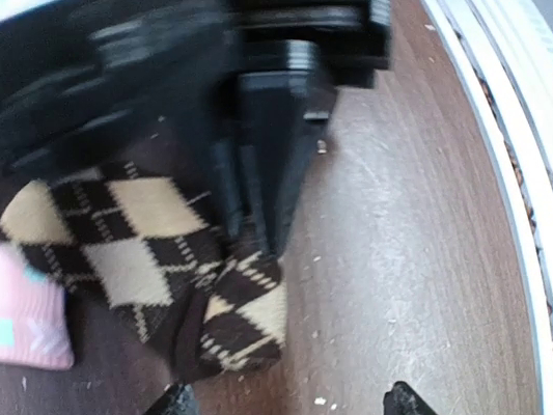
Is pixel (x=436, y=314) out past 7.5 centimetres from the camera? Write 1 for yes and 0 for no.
1
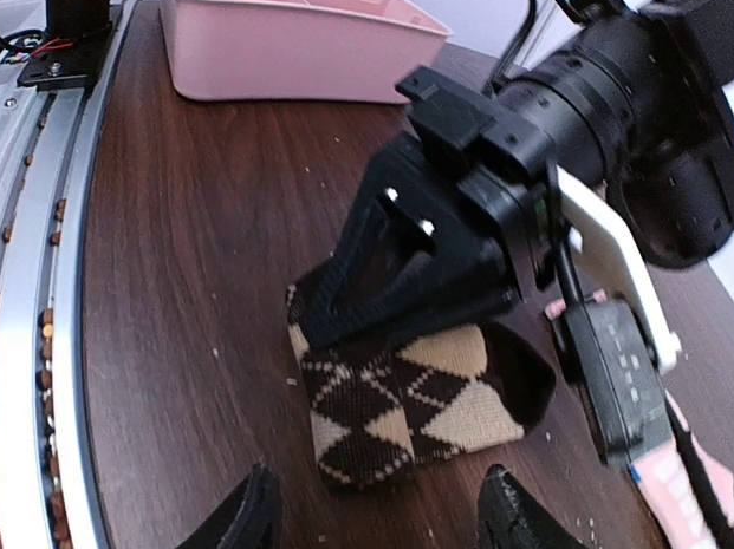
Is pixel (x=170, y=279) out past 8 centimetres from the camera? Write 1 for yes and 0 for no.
1
